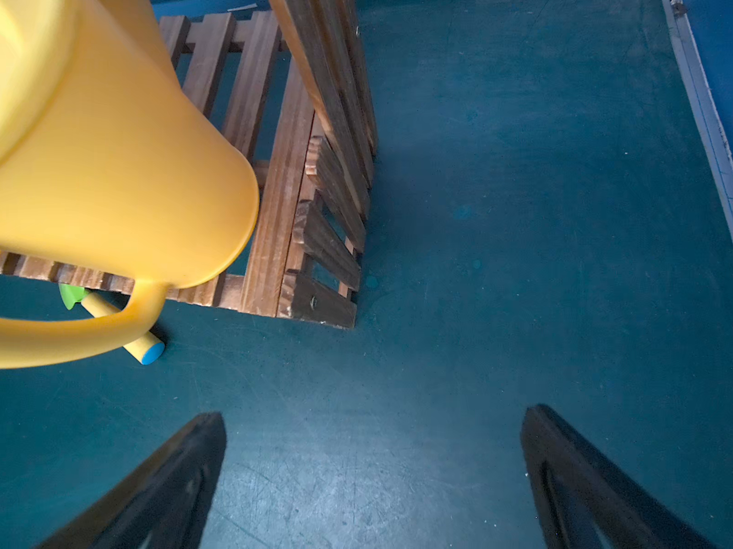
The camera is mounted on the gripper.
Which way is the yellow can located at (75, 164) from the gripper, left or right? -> left
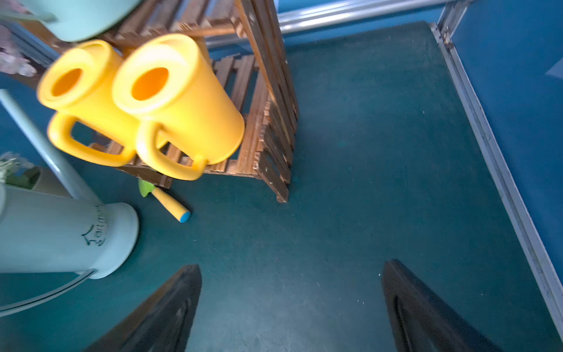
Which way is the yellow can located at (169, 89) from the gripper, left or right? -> left
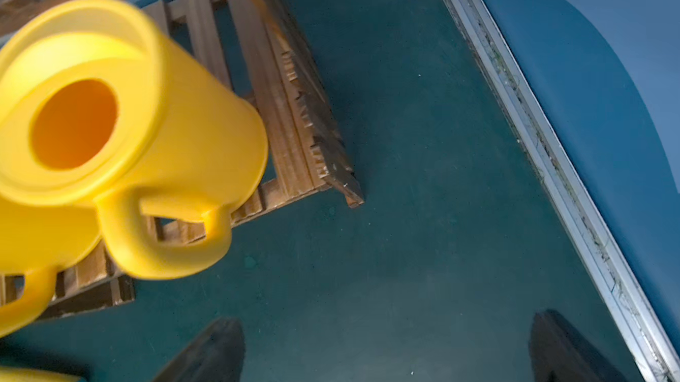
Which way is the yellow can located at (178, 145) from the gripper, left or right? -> left
